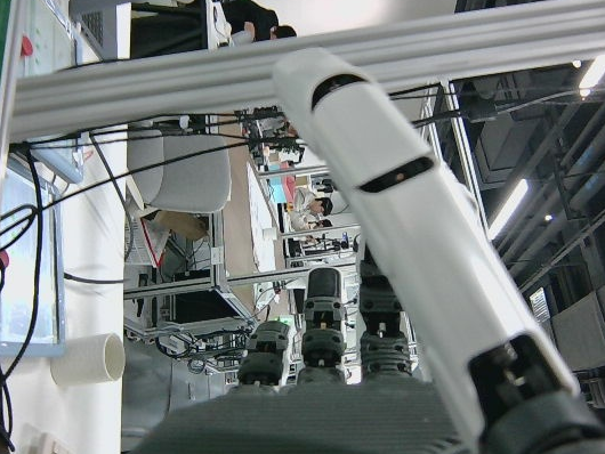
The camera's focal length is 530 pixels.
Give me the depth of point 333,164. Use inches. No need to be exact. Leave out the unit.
6

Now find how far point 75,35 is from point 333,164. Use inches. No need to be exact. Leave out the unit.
39

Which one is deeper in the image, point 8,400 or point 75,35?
point 75,35

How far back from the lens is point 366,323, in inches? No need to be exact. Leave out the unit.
9

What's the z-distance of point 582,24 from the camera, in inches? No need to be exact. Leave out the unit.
21

